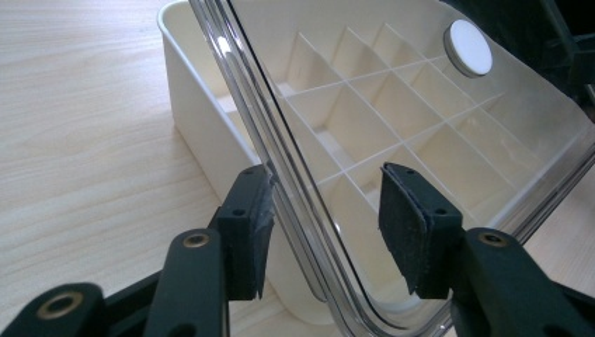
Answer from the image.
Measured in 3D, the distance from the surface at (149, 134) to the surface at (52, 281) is 102 mm.
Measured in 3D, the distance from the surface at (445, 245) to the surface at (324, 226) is 31 mm.
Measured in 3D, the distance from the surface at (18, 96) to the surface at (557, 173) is 345 mm.
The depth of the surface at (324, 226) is 87 mm.
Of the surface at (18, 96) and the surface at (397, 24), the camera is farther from the surface at (397, 24).
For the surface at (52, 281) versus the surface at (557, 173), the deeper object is the surface at (557, 173).
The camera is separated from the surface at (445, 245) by 73 mm.
